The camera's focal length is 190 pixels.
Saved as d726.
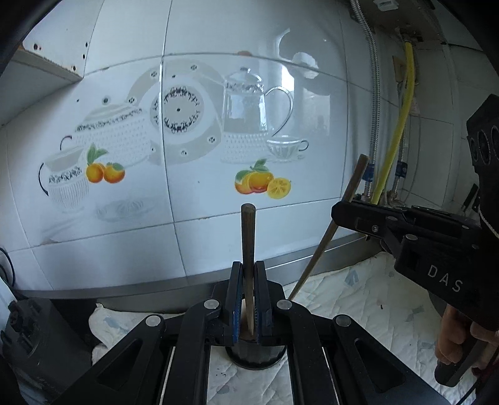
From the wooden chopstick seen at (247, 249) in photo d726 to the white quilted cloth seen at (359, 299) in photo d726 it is 42.3 centimeters.
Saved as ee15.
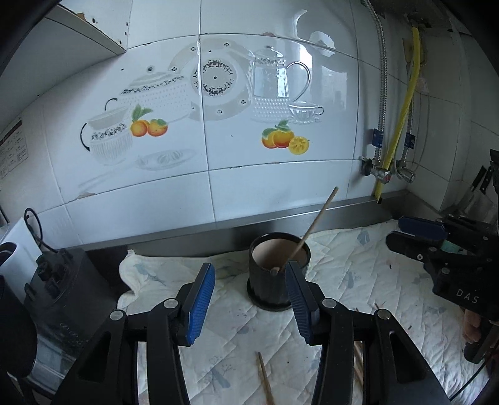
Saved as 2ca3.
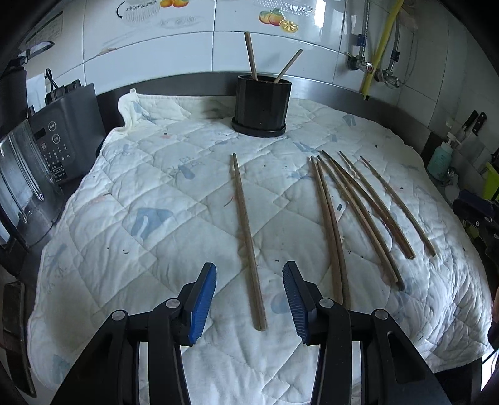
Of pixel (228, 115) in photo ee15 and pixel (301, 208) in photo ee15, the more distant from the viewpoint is pixel (301, 208) in photo ee15.
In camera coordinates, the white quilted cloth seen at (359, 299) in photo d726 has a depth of 38.0 centimeters.
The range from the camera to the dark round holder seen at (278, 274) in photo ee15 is 28.2 centimeters.
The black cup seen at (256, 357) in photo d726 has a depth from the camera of 24.8 centimeters.
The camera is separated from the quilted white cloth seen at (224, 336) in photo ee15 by 28.5 centimeters.
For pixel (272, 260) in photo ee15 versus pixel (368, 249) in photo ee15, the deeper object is pixel (368, 249) in photo ee15.
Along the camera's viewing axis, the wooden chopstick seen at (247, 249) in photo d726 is 10.7 centimeters out.
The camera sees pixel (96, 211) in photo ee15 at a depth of 30.0 centimeters.
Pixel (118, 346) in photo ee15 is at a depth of 4.7 centimeters.
